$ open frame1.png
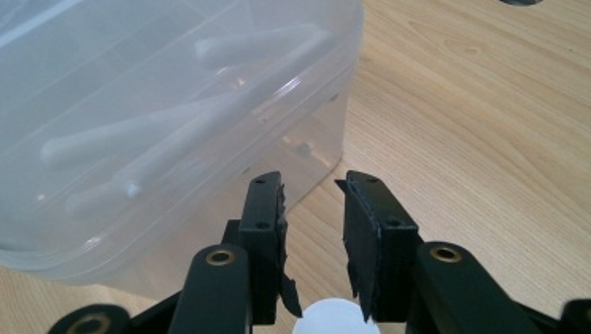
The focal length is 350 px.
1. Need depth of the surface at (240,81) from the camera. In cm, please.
~13.7 centimeters
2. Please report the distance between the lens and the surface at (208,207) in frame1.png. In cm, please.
~16.5 centimeters
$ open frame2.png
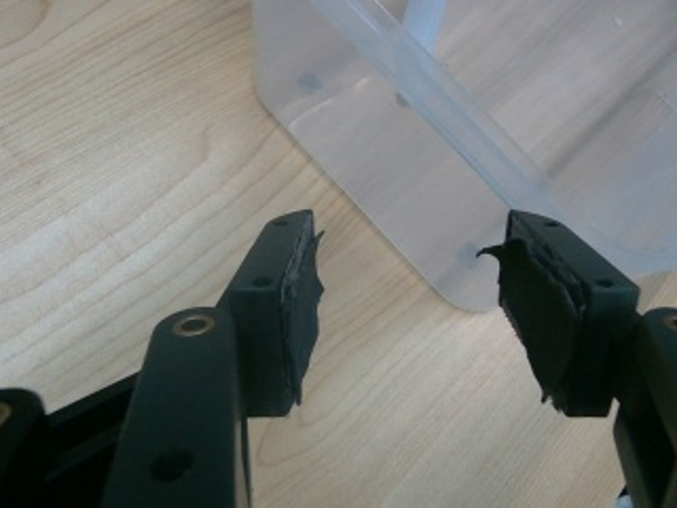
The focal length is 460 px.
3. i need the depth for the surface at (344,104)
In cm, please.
~17.7 centimeters
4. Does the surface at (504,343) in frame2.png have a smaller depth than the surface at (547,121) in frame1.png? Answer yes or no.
yes
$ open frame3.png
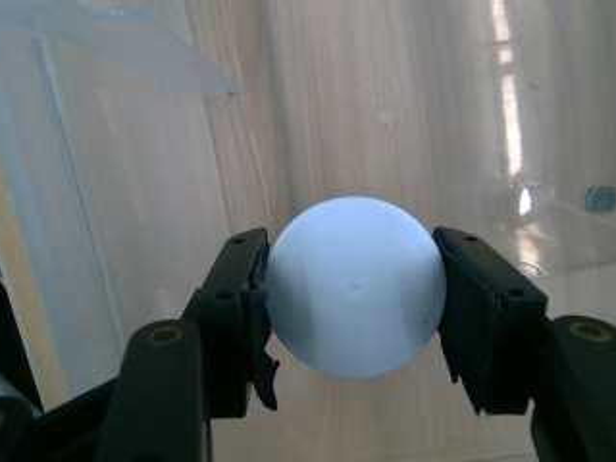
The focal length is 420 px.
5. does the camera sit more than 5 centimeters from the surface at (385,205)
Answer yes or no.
yes
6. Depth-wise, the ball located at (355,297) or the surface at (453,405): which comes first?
the ball located at (355,297)
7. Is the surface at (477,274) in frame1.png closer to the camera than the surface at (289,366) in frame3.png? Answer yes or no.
yes
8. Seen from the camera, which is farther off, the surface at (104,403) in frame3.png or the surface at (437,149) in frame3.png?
the surface at (437,149) in frame3.png
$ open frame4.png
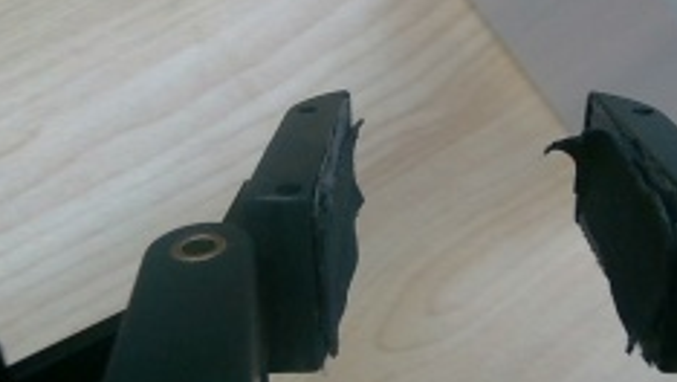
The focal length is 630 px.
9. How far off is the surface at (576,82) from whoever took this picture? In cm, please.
~21.2 centimeters
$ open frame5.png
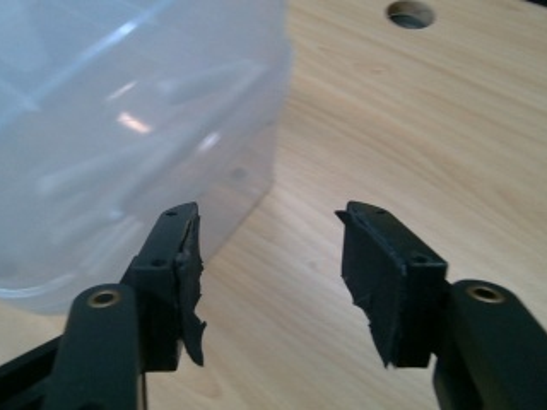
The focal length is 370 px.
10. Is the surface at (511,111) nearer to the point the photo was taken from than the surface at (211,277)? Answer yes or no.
no
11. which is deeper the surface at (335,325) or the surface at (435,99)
the surface at (435,99)
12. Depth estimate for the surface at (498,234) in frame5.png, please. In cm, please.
~27.5 centimeters
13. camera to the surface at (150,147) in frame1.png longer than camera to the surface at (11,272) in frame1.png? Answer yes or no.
no
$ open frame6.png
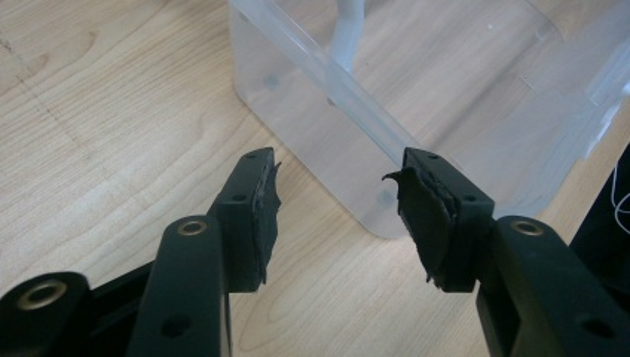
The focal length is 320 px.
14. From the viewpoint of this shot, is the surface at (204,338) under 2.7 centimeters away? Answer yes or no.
no
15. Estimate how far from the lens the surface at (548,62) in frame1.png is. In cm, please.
~28.7 centimeters
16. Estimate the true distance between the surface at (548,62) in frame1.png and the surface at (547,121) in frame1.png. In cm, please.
~6.2 centimeters
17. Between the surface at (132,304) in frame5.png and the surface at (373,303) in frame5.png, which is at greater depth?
the surface at (373,303) in frame5.png
